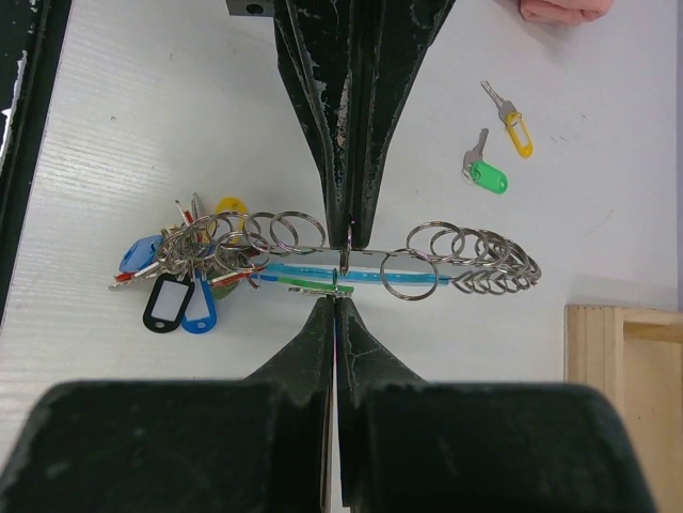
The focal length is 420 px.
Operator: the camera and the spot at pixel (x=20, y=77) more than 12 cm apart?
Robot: yes
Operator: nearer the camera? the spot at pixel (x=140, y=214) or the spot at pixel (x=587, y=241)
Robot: spot at pixel (x=140, y=214)
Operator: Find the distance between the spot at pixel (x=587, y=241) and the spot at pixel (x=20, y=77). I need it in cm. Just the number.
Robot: 51.7
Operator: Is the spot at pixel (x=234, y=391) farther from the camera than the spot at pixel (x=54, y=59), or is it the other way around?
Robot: spot at pixel (x=54, y=59)
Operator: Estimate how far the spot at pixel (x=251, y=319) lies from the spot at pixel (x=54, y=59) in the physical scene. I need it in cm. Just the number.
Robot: 19.7
